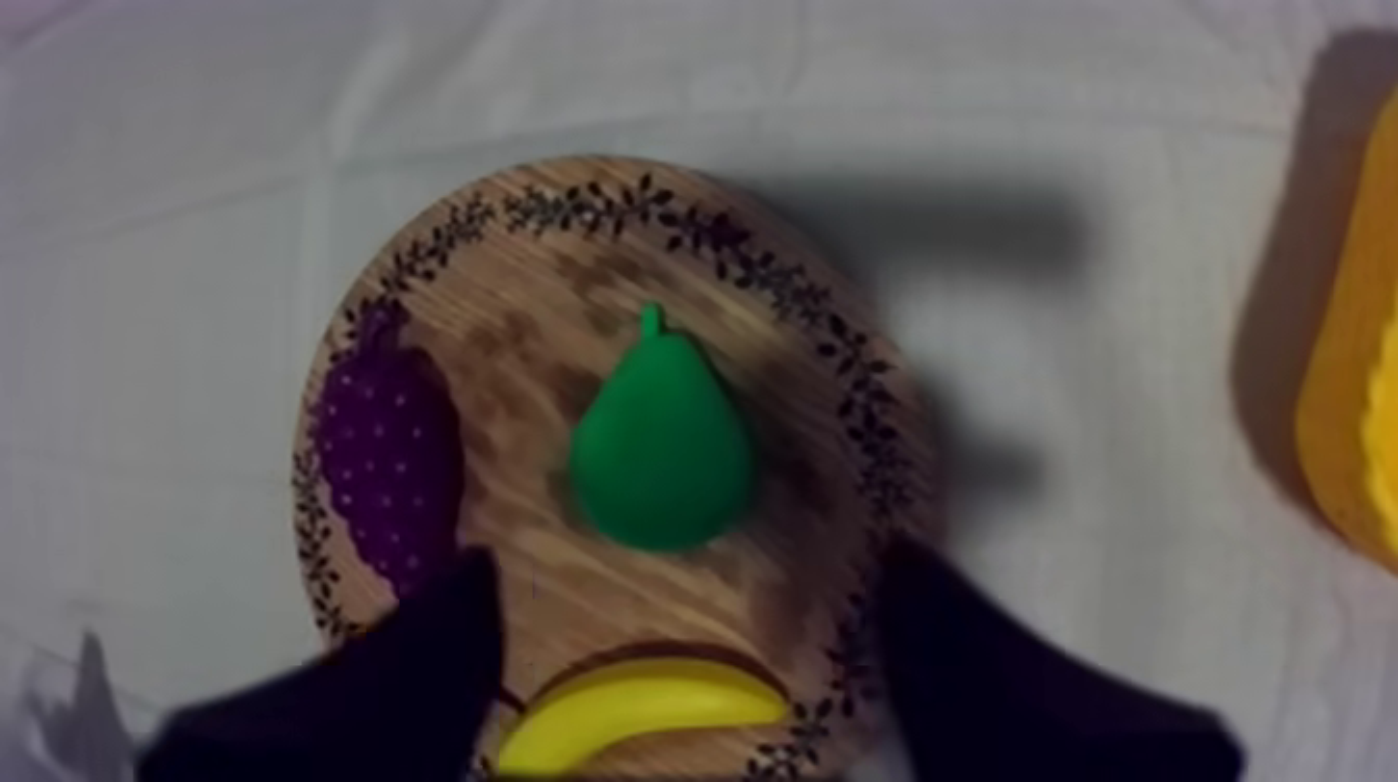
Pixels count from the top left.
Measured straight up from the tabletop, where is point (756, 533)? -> 0.0 cm.
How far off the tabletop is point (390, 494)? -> 4.2 cm.
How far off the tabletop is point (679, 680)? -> 2.9 cm.
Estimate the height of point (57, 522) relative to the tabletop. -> 0.0 cm.
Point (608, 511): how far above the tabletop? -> 4.9 cm.
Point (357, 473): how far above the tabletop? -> 4.7 cm.
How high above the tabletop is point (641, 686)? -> 3.2 cm.
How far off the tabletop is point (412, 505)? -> 3.7 cm.
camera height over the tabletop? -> 30.5 cm.
